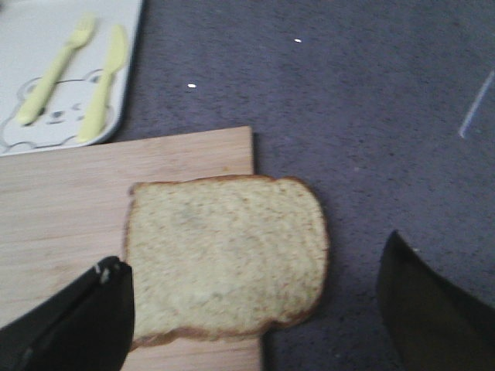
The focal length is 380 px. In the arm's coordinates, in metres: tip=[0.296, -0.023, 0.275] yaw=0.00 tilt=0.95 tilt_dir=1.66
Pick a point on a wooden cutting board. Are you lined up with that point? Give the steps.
Wooden cutting board: at (64, 197)
Spot straight below the gripper: (288, 361)
Error right in the picture ≈ -0.175 m
Error up in the picture ≈ 0.126 m
Picture right, in the arm's axes = (cos(yaw), sin(yaw)) = (cos(0.00), sin(0.00)) = (1.000, 0.000)
Picture up, in the arm's axes = (-sin(yaw), cos(yaw)) = (0.000, 1.000)
Move = error right * picture right + error up * picture up = -0.175 * (1.000, 0.000) + 0.126 * (0.000, 1.000) = (-0.175, 0.126) m
Target = tip + move = (0.296, -0.023) + (-0.175, 0.126) = (0.121, 0.103) m
Distance to move = sqrt((-0.175)^2 + 0.126^2) = 0.216 m
Lined up (within 0.02 m)? 0.216 >= 0.02, so no
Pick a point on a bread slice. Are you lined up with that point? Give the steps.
Bread slice: at (226, 251)
Spot straight below the gripper: (288, 361)
Error right in the picture ≈ -0.036 m
Error up in the picture ≈ 0.064 m
Picture right, in the arm's axes = (cos(yaw), sin(yaw)) = (cos(0.00), sin(0.00)) = (1.000, 0.000)
Picture up, in the arm's axes = (-sin(yaw), cos(yaw)) = (0.000, 1.000)
Move = error right * picture right + error up * picture up = -0.036 * (1.000, 0.000) + 0.064 * (0.000, 1.000) = (-0.036, 0.064) m
Target = tip + move = (0.296, -0.023) + (-0.036, 0.064) = (0.260, 0.041) m
Distance to move = sqrt((-0.036)^2 + 0.064^2) = 0.073 m
Lined up (within 0.02 m)? 0.073 >= 0.02, so no
